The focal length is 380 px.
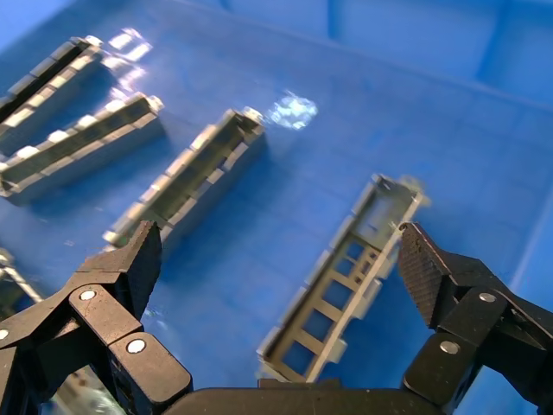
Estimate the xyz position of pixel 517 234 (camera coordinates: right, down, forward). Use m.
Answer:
(0.145, 0.016, 0.231)

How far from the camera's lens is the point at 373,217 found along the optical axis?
23.5 cm

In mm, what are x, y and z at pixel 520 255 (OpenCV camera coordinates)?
(143, 28, 225)

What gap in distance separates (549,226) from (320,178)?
5.54 inches

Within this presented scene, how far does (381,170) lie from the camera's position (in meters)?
0.263

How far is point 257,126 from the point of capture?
26.8 centimetres

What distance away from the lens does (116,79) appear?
335 millimetres

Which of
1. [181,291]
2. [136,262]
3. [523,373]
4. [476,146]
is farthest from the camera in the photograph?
[476,146]

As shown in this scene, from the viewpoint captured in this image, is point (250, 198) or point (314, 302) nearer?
point (314, 302)

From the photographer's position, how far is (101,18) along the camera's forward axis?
1.263 feet

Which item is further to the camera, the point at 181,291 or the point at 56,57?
the point at 56,57

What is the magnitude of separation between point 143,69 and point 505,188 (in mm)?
306

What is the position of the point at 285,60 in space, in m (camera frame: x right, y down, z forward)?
(0.007, -0.127, 0.327)

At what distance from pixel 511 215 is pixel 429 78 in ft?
0.412

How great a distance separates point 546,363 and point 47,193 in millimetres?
302

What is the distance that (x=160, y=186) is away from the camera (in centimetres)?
24.2

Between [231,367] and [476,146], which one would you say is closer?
[231,367]

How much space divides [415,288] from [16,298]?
23.0 centimetres

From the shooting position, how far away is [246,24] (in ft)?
1.158

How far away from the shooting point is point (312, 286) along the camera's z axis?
0.216 metres

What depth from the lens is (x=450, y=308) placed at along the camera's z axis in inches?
4.50

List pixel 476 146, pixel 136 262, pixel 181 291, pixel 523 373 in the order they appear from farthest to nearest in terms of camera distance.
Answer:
pixel 476 146
pixel 181 291
pixel 136 262
pixel 523 373
